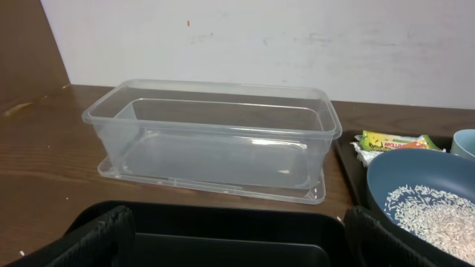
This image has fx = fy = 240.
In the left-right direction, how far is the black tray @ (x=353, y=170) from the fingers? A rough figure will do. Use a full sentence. The TCP must translate sideways to align with the black tray @ (x=353, y=170), by 17 cm to the right.
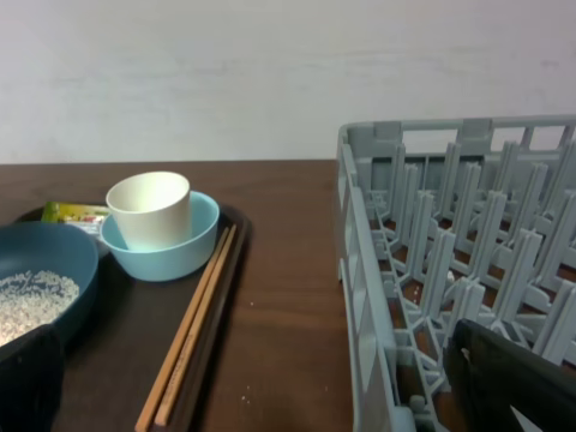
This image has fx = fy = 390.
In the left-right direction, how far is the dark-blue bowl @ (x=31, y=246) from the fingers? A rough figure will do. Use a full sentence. The TCP must translate sideways to align with the dark-blue bowl @ (x=31, y=246), by 23 cm to the left.
